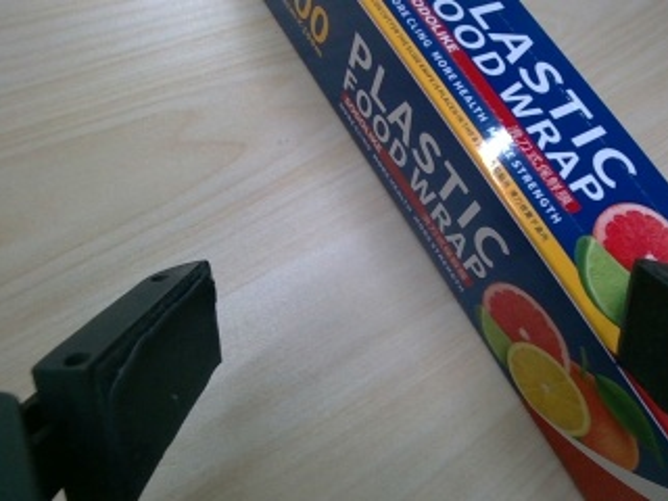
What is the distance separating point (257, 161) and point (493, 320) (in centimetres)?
9.9

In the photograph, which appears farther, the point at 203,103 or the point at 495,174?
the point at 203,103

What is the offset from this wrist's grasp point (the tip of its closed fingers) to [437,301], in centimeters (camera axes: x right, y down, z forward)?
(1.7, 1.1, 4.6)

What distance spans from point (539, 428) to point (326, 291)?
85 millimetres

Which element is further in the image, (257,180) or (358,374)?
(257,180)

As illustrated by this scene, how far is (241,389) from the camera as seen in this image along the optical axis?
0.139m

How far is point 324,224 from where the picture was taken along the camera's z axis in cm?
16.3

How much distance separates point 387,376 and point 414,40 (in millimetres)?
103

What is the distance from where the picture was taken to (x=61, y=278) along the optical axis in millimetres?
145

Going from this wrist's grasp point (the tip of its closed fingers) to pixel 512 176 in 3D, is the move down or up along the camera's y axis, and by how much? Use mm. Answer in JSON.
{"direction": "up", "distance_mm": 27}

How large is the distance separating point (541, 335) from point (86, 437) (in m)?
0.110

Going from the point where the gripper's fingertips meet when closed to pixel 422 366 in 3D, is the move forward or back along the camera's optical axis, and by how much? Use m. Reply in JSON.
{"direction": "forward", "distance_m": 0.037}

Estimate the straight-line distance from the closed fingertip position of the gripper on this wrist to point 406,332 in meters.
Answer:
0.045

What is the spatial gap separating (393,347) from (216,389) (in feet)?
0.186

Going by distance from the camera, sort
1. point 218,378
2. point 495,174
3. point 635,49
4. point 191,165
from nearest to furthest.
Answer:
point 495,174, point 218,378, point 191,165, point 635,49

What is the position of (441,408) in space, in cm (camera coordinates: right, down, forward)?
(3.5, 5.1, 14.5)

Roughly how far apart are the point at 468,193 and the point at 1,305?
0.456ft

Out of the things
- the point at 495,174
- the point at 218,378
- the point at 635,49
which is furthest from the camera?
the point at 635,49

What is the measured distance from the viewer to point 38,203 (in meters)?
0.152

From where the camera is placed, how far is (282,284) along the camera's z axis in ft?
0.501

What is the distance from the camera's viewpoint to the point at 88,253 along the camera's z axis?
149 millimetres

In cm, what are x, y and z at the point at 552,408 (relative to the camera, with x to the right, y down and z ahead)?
(6.7, 4.8, 13.3)

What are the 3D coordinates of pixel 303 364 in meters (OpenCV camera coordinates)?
(-0.009, 0.036, 0.144)

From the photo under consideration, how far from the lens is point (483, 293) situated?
0.459ft

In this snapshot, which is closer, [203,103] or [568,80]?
[568,80]

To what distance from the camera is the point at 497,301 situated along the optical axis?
5.31 inches

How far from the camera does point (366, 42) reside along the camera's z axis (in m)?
0.140
